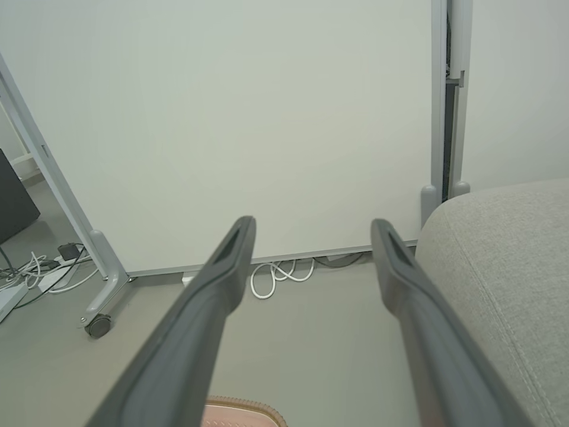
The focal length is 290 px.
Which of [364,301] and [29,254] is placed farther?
[29,254]

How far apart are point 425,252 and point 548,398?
0.866ft

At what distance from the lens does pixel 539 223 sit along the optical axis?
1.021 ft

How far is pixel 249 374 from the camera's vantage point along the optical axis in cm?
64.5

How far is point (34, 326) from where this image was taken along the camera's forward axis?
3.190 ft

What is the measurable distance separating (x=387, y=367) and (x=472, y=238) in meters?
0.369

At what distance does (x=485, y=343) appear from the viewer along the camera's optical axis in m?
0.250

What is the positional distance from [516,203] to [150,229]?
34.59 inches

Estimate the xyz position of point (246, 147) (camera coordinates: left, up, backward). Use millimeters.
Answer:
(92, 159, -723)

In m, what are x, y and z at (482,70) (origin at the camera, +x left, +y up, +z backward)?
(-0.414, 0.302, -0.561)

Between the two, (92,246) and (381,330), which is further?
(92,246)

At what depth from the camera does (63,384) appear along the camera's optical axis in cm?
74.0

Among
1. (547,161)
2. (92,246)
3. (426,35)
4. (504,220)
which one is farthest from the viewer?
(92,246)

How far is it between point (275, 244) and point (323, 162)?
0.286 m

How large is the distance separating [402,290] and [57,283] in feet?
4.651

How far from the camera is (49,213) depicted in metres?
2.033

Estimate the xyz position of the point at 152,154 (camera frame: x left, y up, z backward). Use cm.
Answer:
(33.3, 14.9, -76.8)

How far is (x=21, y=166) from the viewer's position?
2.349 m

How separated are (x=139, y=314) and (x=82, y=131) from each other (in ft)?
1.739

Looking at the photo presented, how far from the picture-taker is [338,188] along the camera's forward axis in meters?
0.741

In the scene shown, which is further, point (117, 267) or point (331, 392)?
point (117, 267)

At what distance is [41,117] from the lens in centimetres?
76.1

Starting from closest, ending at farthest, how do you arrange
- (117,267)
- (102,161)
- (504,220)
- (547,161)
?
(504,220)
(547,161)
(102,161)
(117,267)
